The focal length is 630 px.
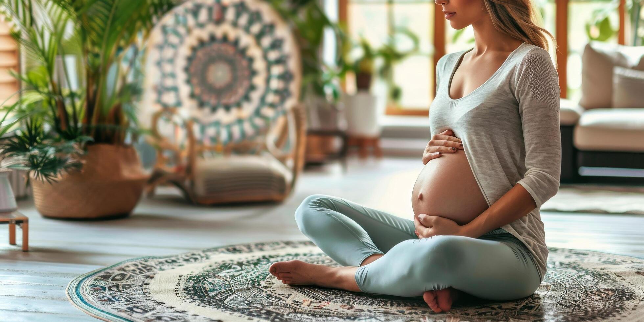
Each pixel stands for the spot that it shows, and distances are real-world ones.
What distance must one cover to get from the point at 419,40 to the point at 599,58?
2.33 m

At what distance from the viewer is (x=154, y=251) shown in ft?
7.41

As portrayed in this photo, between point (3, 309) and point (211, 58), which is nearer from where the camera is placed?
point (3, 309)

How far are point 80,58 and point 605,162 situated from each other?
3.09 m

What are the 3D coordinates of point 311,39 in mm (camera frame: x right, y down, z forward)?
(-91, -1038, 5418)

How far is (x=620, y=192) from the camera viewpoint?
12.4ft

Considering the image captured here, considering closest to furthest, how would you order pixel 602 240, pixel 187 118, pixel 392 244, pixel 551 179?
1. pixel 551 179
2. pixel 392 244
3. pixel 602 240
4. pixel 187 118

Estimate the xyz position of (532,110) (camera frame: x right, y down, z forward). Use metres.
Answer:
(0.47, -0.11, 1.41)

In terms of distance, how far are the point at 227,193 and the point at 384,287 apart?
78.6 inches

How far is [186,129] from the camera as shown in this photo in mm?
3408

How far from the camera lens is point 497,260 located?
1.42m

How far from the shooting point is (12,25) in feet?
9.37

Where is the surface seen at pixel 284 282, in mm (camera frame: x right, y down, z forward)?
(-102, 331, 1723)

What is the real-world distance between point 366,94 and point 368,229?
4.11 metres

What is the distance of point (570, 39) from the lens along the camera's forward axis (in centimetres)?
625

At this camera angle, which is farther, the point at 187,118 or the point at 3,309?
the point at 187,118

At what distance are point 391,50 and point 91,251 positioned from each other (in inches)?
172

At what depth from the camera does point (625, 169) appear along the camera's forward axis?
464 centimetres

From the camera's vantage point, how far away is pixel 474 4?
151 cm

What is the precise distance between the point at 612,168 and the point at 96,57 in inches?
121

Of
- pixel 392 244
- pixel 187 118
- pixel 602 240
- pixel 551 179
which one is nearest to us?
pixel 551 179

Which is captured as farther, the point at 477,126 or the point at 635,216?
the point at 635,216

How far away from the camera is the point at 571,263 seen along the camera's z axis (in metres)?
2.05
